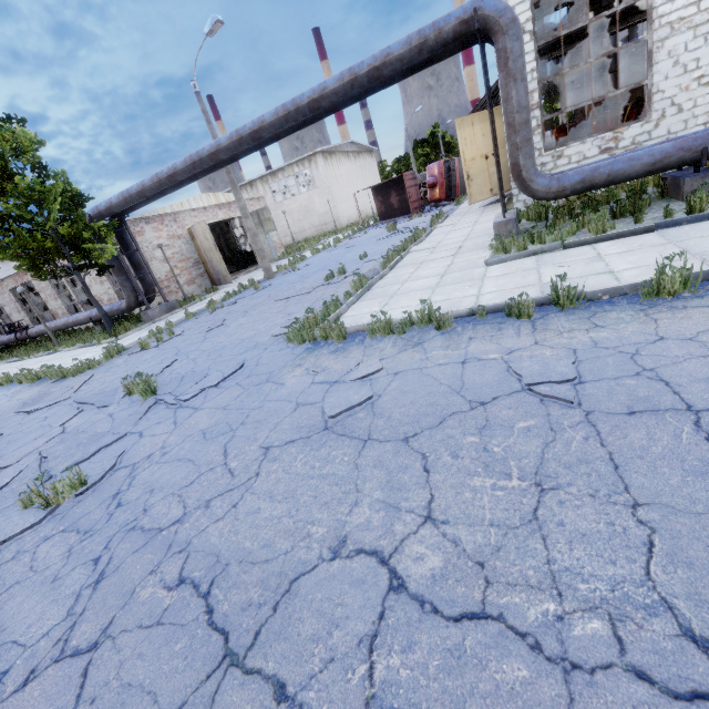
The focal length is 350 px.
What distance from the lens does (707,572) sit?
1.75 meters

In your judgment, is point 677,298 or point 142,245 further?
point 142,245

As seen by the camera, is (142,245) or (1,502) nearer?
(1,502)

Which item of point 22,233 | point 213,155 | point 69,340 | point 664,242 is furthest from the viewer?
point 69,340

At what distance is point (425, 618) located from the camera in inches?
76.3

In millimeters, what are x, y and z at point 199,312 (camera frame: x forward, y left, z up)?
(14883, 6488, 1744)

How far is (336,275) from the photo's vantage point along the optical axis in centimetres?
1336

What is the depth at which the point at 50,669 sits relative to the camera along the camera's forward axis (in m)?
2.34

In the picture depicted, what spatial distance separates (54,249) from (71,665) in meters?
17.1

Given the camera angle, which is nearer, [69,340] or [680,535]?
[680,535]

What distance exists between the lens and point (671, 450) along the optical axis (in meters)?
2.41

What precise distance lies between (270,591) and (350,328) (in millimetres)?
4765

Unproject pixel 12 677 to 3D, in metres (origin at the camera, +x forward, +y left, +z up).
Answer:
(2.37, 2.28, -2.16)

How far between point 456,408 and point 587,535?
1.62 metres

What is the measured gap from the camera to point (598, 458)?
2.53 m

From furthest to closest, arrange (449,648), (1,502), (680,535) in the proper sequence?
(1,502)
(680,535)
(449,648)

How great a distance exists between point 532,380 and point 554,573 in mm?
1978

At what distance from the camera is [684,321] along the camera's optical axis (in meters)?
3.74

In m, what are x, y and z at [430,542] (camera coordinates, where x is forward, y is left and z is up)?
(2.34, -0.50, -1.24)

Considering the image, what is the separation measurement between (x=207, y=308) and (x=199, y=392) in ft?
33.5

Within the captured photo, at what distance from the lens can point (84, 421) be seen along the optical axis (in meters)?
6.74

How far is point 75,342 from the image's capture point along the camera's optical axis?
57.9 ft

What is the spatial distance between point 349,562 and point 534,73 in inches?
577
